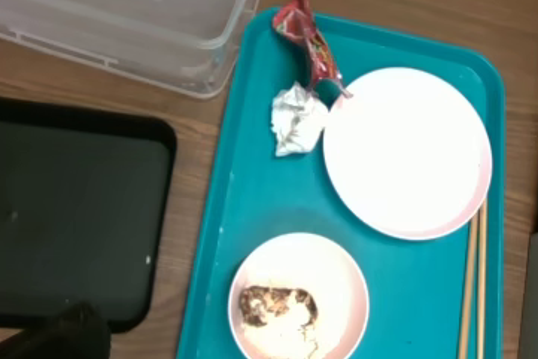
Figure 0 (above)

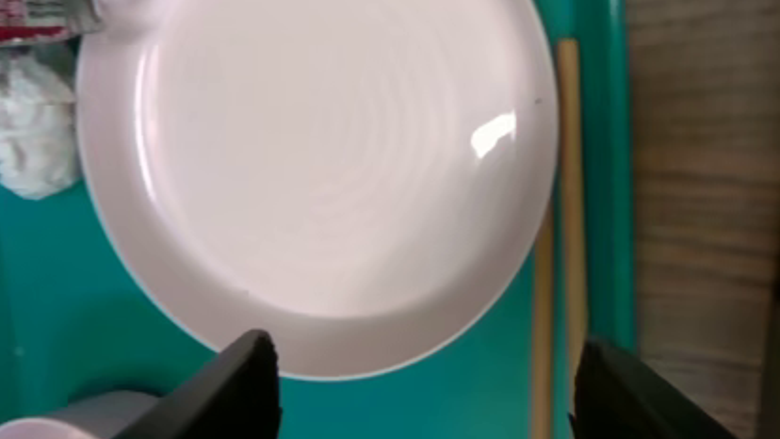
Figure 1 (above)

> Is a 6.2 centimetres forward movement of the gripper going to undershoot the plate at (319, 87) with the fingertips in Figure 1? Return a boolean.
True
